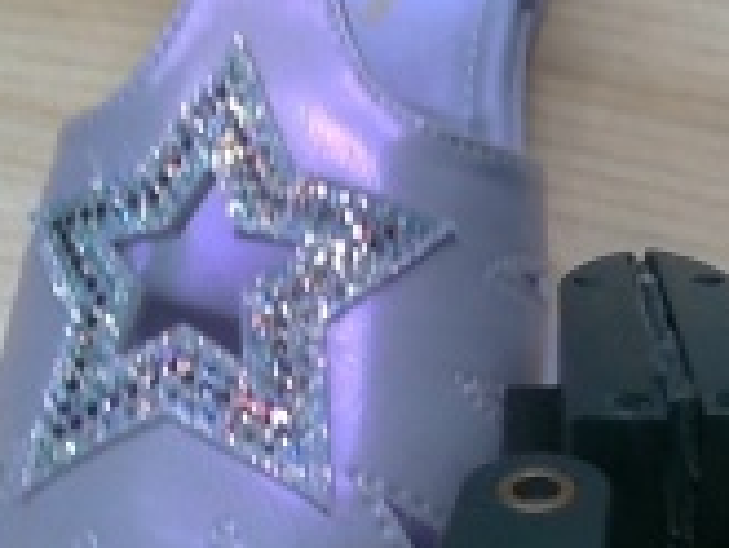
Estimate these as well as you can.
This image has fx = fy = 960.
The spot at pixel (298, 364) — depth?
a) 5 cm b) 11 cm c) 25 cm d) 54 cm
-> b
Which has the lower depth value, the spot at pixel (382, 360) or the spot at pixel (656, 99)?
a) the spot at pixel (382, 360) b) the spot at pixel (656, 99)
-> a
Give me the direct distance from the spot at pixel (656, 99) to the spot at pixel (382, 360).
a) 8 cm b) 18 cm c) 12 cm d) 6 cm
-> a
